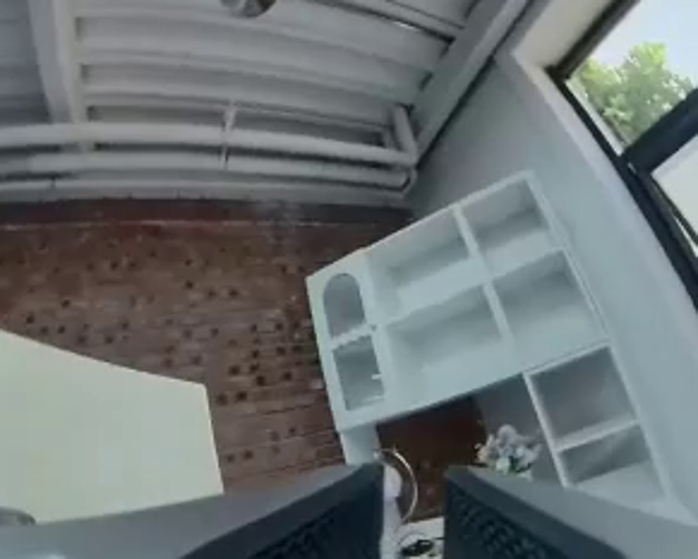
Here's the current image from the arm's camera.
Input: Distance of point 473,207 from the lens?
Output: The camera is 1223 mm from point 473,207.
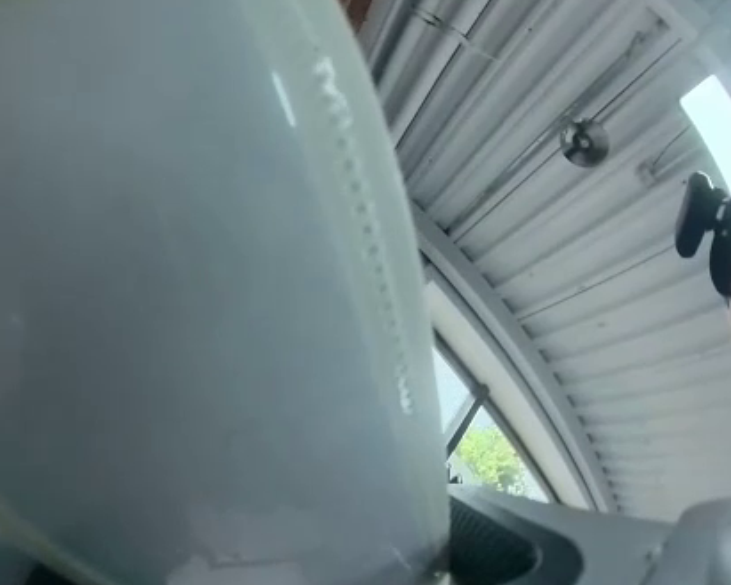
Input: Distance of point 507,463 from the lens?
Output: The camera is 1968 mm from point 507,463.
